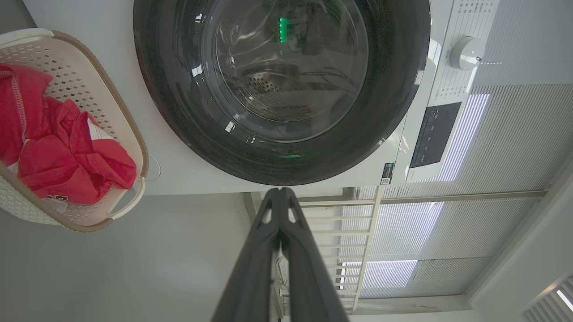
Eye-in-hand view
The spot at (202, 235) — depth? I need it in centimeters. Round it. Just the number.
103
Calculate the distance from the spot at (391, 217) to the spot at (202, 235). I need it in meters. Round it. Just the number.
1.68
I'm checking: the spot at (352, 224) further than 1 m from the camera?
Yes
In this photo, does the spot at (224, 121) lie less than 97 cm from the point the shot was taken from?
Yes
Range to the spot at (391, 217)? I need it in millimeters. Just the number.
2019
